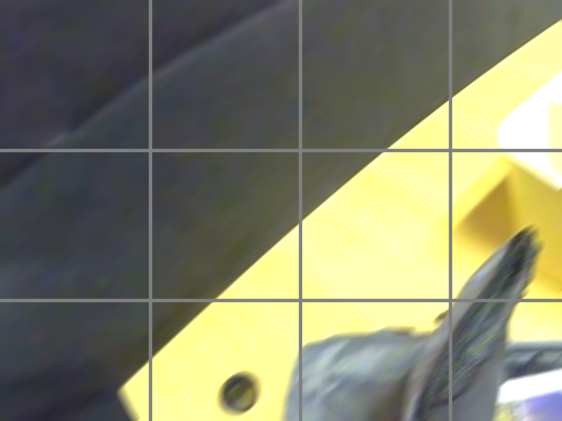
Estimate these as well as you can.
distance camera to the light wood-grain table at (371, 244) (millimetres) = 563
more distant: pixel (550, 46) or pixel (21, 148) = pixel (550, 46)
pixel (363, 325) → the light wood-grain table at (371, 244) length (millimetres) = 127
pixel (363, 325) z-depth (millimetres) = 490
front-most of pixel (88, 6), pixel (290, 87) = pixel (88, 6)
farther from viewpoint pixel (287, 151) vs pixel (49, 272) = pixel (287, 151)
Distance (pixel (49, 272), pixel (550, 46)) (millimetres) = 930
